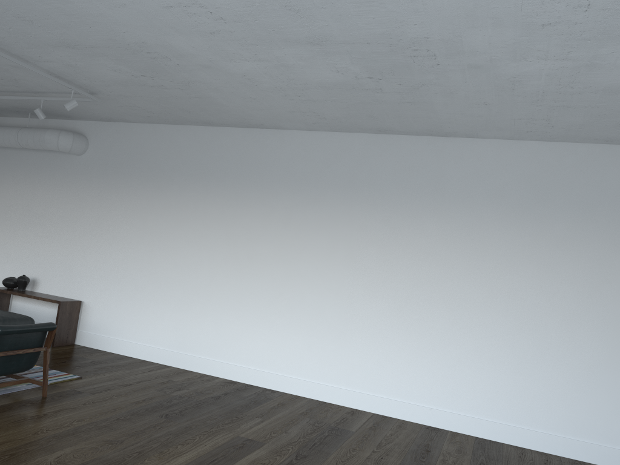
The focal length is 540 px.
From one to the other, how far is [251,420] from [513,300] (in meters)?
3.00

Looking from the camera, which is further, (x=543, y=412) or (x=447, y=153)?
(x=447, y=153)

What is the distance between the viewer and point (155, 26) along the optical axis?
13.6 ft

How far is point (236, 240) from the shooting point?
6.91 metres

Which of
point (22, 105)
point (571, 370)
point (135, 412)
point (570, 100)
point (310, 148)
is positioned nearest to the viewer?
point (570, 100)

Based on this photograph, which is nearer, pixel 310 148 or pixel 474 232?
pixel 474 232

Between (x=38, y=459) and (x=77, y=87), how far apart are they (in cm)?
419

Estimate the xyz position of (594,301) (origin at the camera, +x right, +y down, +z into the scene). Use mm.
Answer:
(2898, 705, 5462)

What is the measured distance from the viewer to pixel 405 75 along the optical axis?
4.44 meters

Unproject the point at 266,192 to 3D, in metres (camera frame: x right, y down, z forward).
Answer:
(-0.55, -0.51, 6.84)

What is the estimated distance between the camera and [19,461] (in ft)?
11.8

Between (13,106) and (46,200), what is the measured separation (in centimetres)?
140

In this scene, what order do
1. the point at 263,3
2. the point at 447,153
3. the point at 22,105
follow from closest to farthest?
the point at 263,3 → the point at 447,153 → the point at 22,105

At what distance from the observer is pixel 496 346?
5735mm

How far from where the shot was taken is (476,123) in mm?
5495

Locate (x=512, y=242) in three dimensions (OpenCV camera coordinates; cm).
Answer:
(218, 11, 579)

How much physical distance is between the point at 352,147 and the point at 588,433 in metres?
3.96

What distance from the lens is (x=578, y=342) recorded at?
5474mm

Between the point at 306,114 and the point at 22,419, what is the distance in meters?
4.01

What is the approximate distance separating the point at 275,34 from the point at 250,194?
313 centimetres

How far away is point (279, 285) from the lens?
21.8 ft

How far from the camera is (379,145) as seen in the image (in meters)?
6.40
